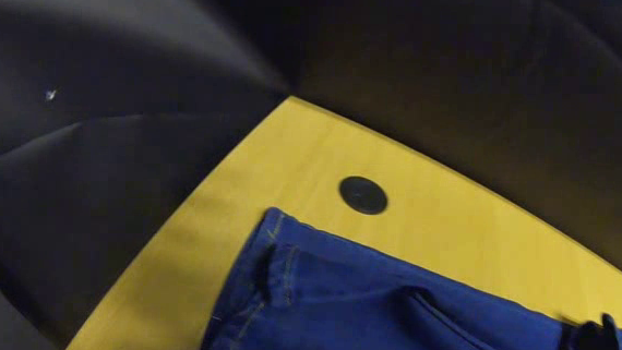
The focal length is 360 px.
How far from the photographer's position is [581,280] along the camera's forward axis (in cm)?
35.4

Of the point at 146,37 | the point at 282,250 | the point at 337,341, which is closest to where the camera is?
the point at 337,341

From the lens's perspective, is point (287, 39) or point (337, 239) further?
point (287, 39)

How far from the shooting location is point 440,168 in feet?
1.397

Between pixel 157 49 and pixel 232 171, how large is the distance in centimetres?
18.2

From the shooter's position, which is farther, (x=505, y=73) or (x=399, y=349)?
(x=505, y=73)

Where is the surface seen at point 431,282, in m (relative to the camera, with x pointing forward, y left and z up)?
(0.277, -0.104, -0.102)

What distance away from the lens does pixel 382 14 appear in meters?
0.284

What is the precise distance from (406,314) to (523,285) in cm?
18.8

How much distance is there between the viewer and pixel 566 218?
0.391m

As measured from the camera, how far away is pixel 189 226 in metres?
0.258

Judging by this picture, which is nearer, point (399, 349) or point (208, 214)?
point (399, 349)

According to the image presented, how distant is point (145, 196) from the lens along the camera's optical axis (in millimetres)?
344

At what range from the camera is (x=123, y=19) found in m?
0.296

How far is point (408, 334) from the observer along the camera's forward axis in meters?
0.221

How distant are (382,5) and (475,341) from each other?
0.326 metres

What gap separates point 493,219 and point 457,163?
9.2 cm

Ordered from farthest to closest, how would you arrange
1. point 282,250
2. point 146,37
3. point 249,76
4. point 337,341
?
1. point 249,76
2. point 146,37
3. point 282,250
4. point 337,341

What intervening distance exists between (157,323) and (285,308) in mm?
86

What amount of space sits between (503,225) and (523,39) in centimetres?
25.6

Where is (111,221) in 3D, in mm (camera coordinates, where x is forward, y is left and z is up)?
(315, 202, -45)

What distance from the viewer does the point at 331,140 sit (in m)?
0.402

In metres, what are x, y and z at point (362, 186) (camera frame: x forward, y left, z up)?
(0.358, -0.052, -0.013)
